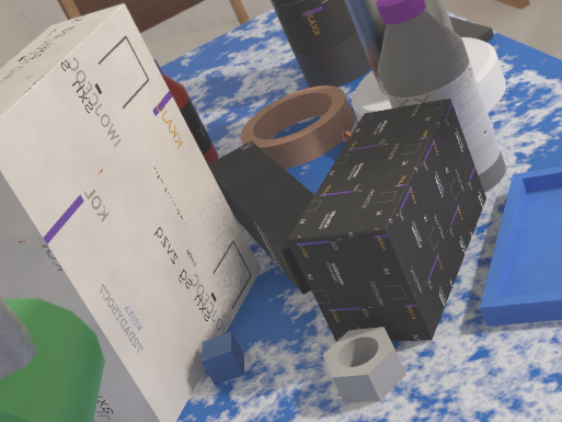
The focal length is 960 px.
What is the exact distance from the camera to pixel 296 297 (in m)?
0.649

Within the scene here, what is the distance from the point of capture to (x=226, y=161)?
30.80 inches

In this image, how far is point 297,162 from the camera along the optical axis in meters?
0.812

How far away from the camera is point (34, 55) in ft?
1.893

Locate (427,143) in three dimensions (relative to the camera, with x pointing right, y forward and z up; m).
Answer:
(0.089, 0.579, 0.041)

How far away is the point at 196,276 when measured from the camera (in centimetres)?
62.6

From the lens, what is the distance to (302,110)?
88.3cm

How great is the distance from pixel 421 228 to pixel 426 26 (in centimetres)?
14.3

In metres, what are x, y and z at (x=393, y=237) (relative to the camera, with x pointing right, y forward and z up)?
(0.062, 0.525, -0.014)

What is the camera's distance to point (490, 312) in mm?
539

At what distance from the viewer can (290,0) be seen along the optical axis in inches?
34.63

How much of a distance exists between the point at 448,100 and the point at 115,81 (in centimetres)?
21.1

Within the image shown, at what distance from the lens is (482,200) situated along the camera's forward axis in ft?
2.121

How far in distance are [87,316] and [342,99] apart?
36.9cm

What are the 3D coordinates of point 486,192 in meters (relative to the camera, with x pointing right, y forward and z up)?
(0.143, 0.661, 0.013)
